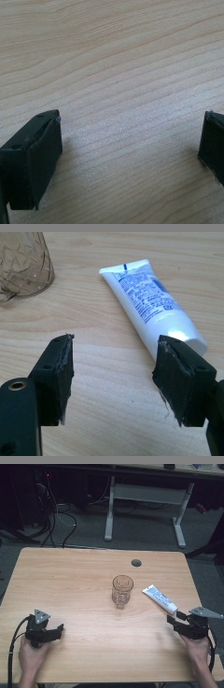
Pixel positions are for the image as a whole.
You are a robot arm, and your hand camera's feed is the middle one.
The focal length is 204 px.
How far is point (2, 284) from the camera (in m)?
0.239
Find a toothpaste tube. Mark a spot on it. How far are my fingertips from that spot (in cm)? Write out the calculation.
Where the fingertips would meet: at (114, 355), depth ≈ 11.2 cm
Toothpaste tube: at (150, 297), depth ≈ 16.7 cm
Ahead = object depth - fingertip depth = 16.7 - 11.2 = 5.5 cm
Right of the fingertips ≈ 3.4 cm
Down from the fingertips ≈ -4.4 cm
Total distance = √(ahead² + right² + down²) = √(5.5² + 3.4² + (-4.4)²) = 7.8 cm
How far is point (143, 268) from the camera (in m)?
0.227
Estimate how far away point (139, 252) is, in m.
0.281
